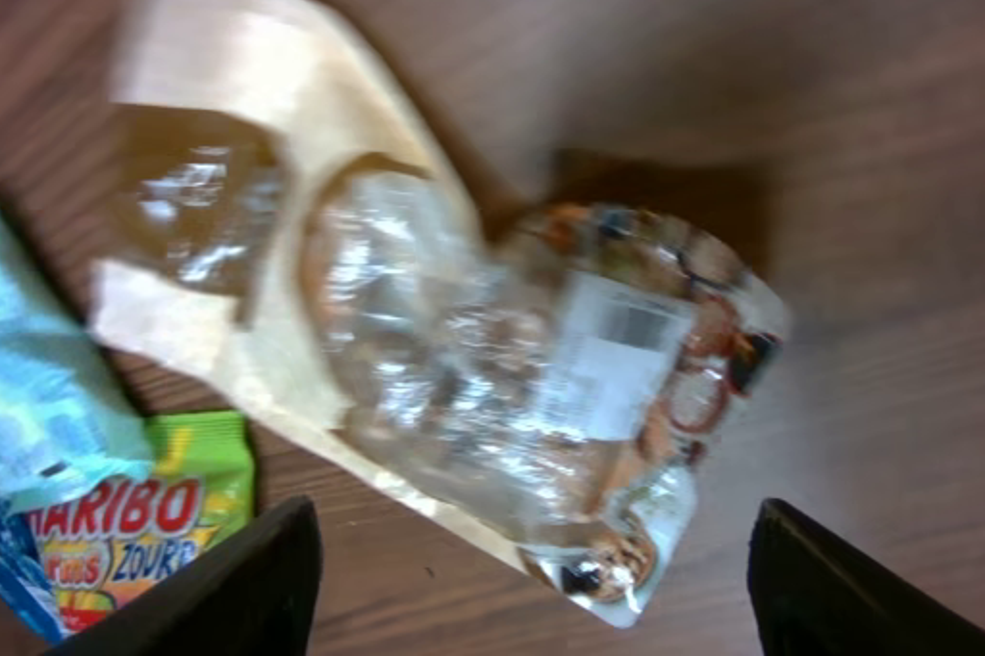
axial distance tip to the packet at (133, 531): 0.124 meters
the barcode at (624, 318) depth: 0.172 meters
the packet at (133, 531) left-right offset: 0.167 meters to the left
gripper lateral delta to the barcode at (624, 318): 0.025 meters to the right
